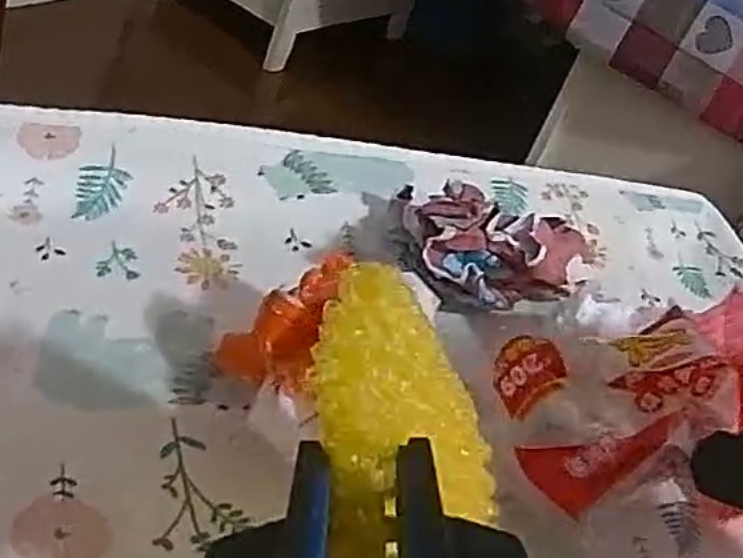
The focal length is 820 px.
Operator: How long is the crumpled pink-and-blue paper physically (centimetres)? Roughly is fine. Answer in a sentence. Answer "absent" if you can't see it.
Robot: At full length, the crumpled pink-and-blue paper measures close to 7 centimeters.
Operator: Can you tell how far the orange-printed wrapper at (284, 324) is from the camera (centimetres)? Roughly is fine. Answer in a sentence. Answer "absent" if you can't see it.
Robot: The orange-printed wrapper at (284, 324) has a depth from the camera of 21 centimeters.
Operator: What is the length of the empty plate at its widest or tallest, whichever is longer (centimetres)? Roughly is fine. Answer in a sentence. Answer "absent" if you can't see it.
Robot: absent
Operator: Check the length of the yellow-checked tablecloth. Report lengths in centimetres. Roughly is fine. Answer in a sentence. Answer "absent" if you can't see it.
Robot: absent
